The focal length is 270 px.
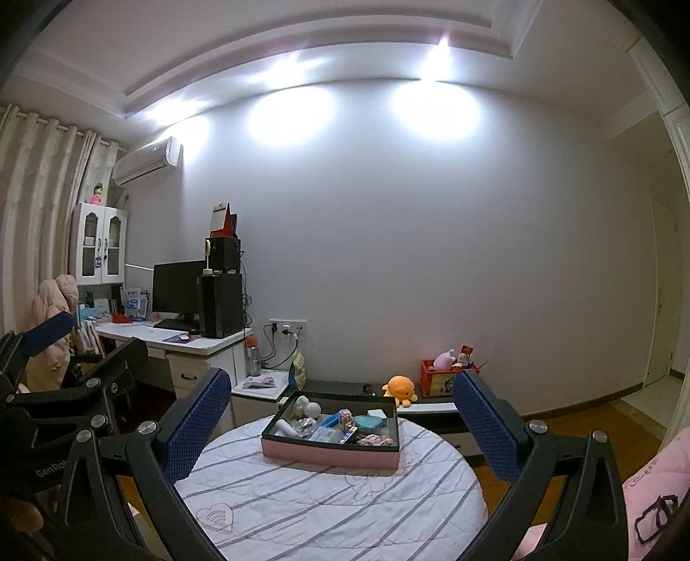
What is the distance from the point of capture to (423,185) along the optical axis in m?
1.533

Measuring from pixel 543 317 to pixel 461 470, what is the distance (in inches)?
62.62

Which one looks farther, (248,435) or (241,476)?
(248,435)

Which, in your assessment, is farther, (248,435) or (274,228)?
(274,228)

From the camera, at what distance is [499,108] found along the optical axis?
4.572 feet

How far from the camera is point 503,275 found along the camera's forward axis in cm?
149.1

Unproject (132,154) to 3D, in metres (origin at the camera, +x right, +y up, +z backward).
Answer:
(-1.972, 1.346, -1.676)

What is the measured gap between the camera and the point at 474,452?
119.0 cm

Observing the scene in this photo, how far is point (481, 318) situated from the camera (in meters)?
1.529

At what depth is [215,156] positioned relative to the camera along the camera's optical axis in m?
1.730

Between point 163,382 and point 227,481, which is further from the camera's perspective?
point 163,382

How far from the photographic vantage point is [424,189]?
1534 millimetres

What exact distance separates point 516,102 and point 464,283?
1.646 metres

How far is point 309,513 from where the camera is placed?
324 millimetres

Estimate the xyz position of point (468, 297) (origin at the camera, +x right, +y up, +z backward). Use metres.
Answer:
(0.804, -0.008, -1.536)

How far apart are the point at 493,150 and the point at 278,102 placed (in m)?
1.651

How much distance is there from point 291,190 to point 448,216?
1034 millimetres
